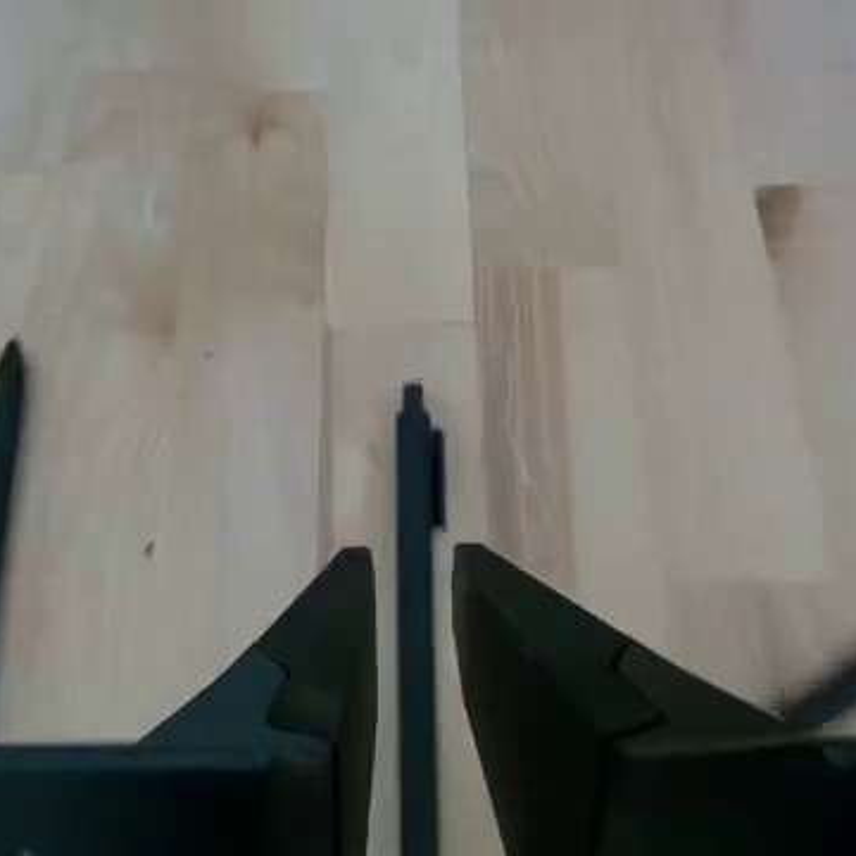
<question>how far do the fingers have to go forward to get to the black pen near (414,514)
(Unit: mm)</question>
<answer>Depth-wise, along the approach, the black pen near (414,514) lies in front of the fingers by 93 mm.</answer>
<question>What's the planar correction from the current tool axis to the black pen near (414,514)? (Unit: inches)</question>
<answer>The alignment correction needed for the black pen near (414,514) in the end effector's frame is 0.4 in right and 1.4 in down.</answer>
